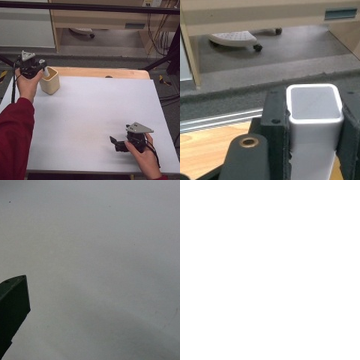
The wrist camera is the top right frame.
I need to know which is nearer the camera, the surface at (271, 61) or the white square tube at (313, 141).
The white square tube at (313, 141) is closer.
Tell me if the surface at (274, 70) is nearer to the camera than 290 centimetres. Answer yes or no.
Yes.
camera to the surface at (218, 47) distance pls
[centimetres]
About 183.4 centimetres.
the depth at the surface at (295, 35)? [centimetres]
Roughly 201.1 centimetres.
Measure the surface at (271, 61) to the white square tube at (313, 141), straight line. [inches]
63.1 inches
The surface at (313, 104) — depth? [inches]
It's about 4.2 inches away.
